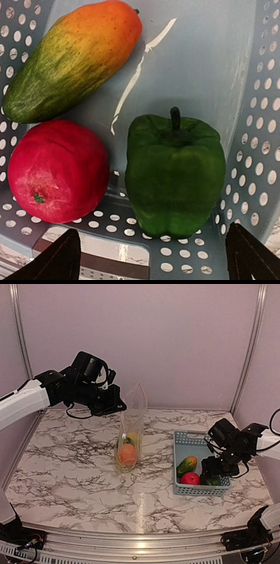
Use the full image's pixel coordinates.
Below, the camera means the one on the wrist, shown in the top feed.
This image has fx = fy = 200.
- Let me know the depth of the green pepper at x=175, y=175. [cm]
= 11.0
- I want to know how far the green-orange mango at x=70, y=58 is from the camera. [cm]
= 10.7
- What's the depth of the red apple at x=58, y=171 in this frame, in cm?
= 11.0
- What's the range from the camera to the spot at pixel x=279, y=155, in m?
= 0.099
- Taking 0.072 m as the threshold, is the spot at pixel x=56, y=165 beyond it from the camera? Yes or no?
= Yes.
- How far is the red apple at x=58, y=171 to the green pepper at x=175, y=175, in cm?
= 6.7
